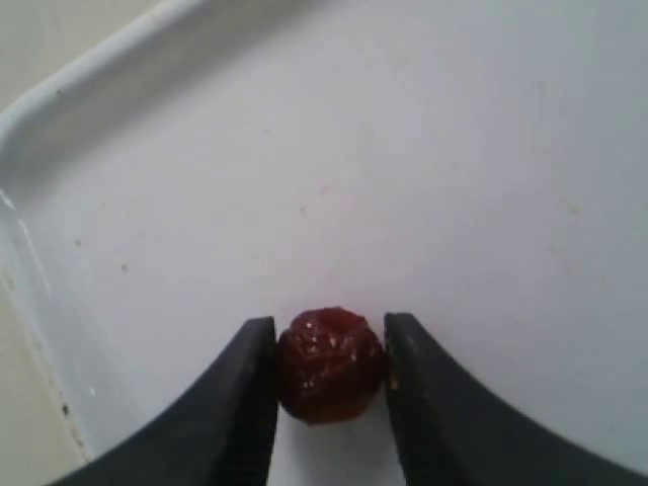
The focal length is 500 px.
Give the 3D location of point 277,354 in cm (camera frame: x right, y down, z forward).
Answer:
(-1.0, 3.1, 11.5)

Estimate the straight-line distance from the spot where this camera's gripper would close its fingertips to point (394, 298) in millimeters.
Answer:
22

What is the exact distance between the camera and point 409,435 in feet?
0.32

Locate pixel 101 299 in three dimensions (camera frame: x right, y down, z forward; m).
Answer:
(-0.064, 0.023, 0.147)

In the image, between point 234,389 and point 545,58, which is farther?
point 545,58

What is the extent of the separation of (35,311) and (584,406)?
15.1 centimetres

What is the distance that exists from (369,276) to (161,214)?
0.201 feet

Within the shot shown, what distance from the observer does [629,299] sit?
0.379 feet

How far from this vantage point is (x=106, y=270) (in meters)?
0.15

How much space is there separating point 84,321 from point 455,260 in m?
0.11

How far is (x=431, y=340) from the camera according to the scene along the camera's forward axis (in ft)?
0.33

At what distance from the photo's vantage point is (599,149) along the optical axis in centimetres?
11.6

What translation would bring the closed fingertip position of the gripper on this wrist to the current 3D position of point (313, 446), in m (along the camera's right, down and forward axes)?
(-0.004, 0.028, 0.013)

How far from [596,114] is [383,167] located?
5.0 cm

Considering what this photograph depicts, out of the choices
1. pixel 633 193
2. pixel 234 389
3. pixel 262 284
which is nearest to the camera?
pixel 234 389

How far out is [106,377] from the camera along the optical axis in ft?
0.48

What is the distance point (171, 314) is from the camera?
0.465ft

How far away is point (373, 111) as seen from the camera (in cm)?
12.8

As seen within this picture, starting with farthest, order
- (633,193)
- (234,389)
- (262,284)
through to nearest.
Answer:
1. (262,284)
2. (633,193)
3. (234,389)

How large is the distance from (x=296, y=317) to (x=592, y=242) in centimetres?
7.2

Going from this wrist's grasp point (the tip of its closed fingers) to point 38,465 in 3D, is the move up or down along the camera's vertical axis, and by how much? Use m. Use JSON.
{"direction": "down", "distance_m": 0.044}

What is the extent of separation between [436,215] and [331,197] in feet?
0.09

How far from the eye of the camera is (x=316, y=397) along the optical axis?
0.356 ft

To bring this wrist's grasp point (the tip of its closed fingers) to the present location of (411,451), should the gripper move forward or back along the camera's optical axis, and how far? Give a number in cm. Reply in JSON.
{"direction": "back", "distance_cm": 2.3}

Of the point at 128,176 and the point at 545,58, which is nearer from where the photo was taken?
the point at 545,58

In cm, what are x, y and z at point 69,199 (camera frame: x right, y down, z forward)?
(-7.4, -0.6, 14.8)

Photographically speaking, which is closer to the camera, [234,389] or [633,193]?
[234,389]
